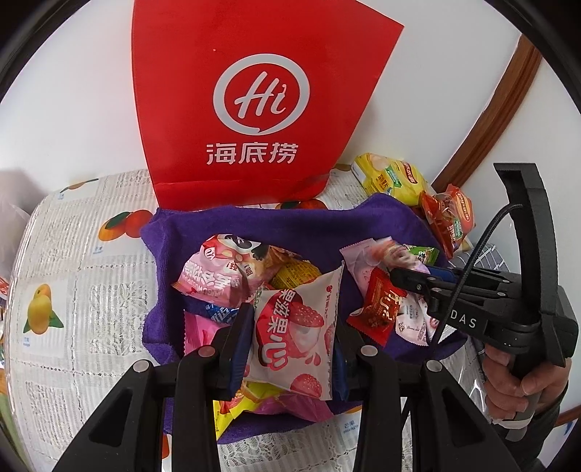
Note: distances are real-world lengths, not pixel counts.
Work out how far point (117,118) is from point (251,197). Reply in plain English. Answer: Straight line: 23.6 cm.
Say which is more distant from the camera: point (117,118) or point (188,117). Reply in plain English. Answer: Point (117,118).
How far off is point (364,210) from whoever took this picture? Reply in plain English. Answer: Close to 28.6 cm.
